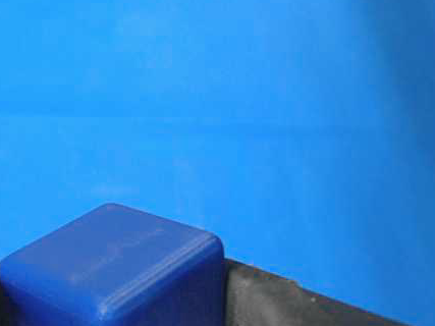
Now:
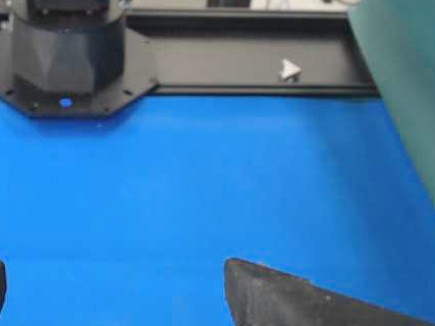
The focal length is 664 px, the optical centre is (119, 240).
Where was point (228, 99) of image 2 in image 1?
out of view
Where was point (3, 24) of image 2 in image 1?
out of view
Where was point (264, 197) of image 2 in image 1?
[269, 27]
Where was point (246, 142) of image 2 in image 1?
out of view
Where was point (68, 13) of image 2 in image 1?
out of view
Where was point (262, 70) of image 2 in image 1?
out of view
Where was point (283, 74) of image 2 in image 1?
out of view
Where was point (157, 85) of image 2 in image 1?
out of view
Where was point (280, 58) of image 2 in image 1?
out of view
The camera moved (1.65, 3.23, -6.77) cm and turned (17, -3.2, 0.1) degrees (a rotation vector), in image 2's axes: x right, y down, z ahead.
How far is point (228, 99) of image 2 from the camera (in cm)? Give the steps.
In image 1: out of view, so can't triangulate
Estimated depth ≈ 73.2 cm
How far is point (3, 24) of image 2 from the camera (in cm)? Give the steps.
In image 1: out of view, so can't triangulate
Estimated depth ≈ 80.9 cm
